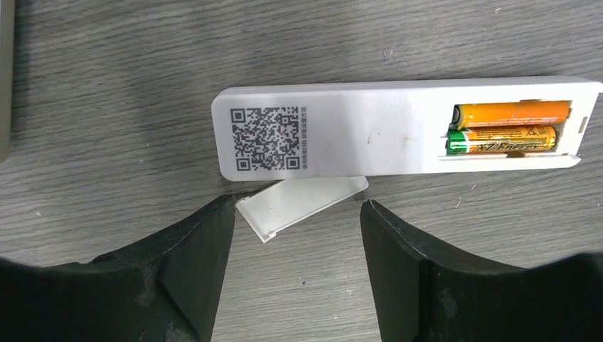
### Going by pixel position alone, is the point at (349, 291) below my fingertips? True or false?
True.

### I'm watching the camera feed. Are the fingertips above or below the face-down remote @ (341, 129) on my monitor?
Below.

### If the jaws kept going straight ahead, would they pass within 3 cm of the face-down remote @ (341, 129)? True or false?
False.

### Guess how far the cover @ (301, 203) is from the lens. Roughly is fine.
Around 16 cm.

